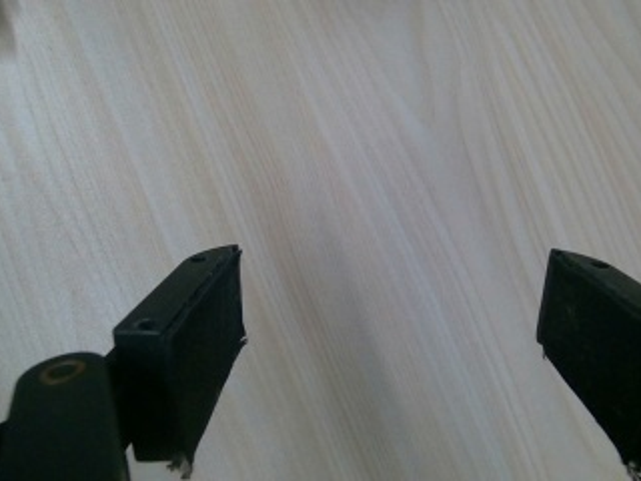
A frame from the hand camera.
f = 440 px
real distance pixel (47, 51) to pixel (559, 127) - 23.6 cm
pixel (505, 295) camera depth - 20.8 cm
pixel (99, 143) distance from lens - 18.4 cm
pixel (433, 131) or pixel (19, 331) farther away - pixel (433, 131)
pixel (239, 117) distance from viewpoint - 19.3 cm
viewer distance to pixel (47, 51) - 18.2 cm
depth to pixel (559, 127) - 21.5 cm
